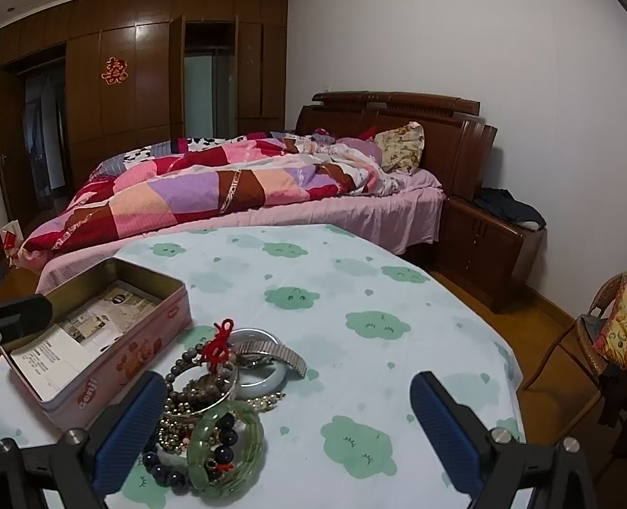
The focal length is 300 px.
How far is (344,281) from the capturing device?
0.386 metres

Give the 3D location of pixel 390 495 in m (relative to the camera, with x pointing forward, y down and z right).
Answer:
(0.142, 0.157, 0.057)

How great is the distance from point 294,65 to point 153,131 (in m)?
1.848

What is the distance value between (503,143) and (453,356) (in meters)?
1.761

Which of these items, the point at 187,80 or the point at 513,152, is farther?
the point at 187,80

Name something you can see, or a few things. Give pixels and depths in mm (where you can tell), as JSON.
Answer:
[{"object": "patchwork quilt", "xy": [222, 188], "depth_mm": 1021}, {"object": "red knot", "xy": [220, 342], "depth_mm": 221}, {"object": "metal watch band", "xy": [268, 349]}, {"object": "nightstand", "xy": [491, 245], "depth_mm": 1314}, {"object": "green bangle", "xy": [225, 447]}, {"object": "open pink tin box", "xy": [103, 333], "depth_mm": 258}]

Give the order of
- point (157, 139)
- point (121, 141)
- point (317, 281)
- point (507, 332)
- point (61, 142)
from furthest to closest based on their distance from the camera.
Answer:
point (61, 142)
point (157, 139)
point (121, 141)
point (507, 332)
point (317, 281)

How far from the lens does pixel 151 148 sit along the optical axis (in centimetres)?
184.6

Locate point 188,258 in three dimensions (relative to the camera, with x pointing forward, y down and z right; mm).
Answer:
(418, 4, -189)

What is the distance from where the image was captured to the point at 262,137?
7.575 feet

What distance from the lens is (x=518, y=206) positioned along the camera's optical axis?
134.4 centimetres

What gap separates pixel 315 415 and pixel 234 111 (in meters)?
3.534

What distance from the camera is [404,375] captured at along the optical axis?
0.247 meters

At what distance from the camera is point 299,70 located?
9.958 ft

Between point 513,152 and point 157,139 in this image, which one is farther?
point 157,139

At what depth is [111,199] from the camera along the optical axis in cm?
87.8

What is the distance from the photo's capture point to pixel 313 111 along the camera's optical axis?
2.726m

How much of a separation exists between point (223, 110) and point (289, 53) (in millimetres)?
1136
